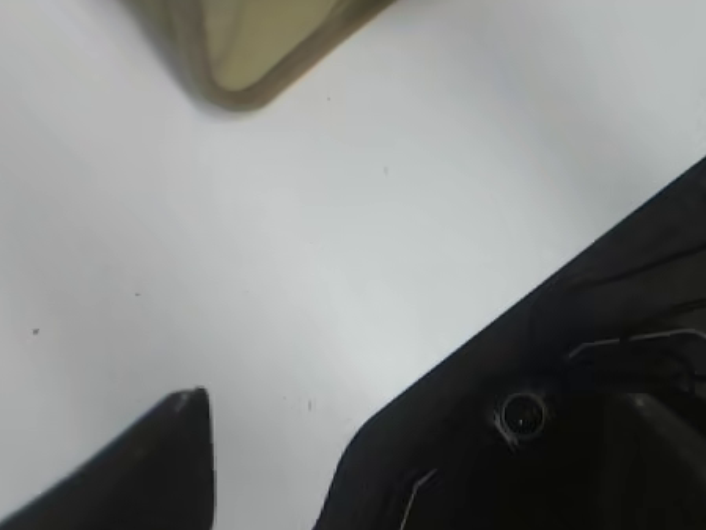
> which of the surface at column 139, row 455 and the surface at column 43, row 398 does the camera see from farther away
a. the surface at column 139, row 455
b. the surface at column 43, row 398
b. the surface at column 43, row 398
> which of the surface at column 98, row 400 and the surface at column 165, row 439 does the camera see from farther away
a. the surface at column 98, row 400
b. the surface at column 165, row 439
a. the surface at column 98, row 400
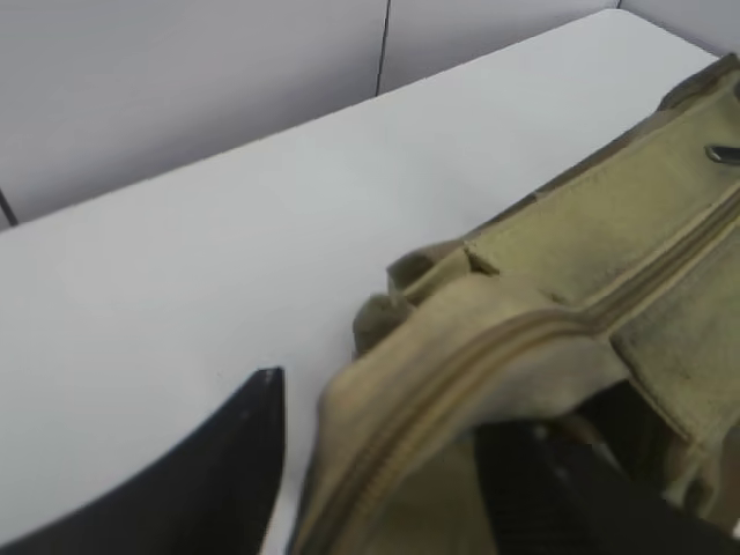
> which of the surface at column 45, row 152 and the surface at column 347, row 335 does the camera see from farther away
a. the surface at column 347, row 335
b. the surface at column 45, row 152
b. the surface at column 45, row 152
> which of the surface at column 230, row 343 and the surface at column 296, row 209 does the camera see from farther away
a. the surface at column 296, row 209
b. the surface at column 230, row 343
a. the surface at column 296, row 209
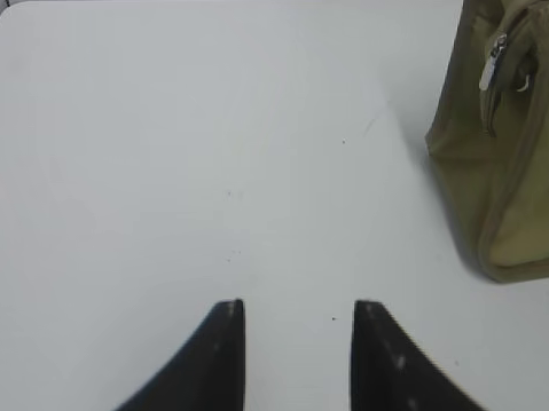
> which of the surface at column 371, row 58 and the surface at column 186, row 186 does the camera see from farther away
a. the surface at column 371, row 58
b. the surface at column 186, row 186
a. the surface at column 371, row 58
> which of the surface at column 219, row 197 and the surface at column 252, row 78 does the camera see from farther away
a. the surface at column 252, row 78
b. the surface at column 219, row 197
a. the surface at column 252, row 78
